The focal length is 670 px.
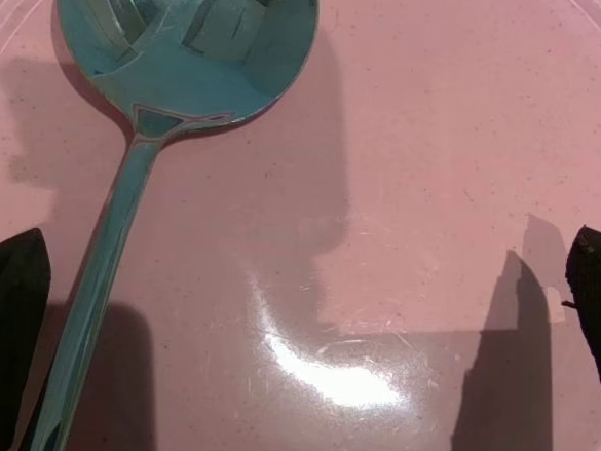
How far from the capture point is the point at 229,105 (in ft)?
0.419

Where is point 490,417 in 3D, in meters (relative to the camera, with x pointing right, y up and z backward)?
(0.036, -0.038, -0.130)

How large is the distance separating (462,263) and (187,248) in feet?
0.181

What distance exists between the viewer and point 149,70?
12.6 centimetres

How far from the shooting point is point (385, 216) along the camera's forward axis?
0.137 meters

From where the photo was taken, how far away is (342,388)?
127 mm

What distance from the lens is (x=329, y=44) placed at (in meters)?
0.145

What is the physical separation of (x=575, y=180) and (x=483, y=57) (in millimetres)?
33

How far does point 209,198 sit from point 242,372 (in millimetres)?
35

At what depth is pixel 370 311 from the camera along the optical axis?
13.2 cm

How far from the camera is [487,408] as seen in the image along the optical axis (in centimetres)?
13.1

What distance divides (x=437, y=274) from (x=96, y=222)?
2.66 inches

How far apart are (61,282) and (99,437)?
3.0 cm

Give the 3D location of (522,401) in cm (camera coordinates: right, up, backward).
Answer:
(4.3, -3.5, -13.2)

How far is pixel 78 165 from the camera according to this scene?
13.0 centimetres

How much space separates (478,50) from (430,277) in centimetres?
5.1

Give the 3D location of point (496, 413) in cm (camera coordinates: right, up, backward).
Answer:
(3.8, -3.7, -13.1)

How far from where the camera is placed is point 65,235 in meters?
0.126
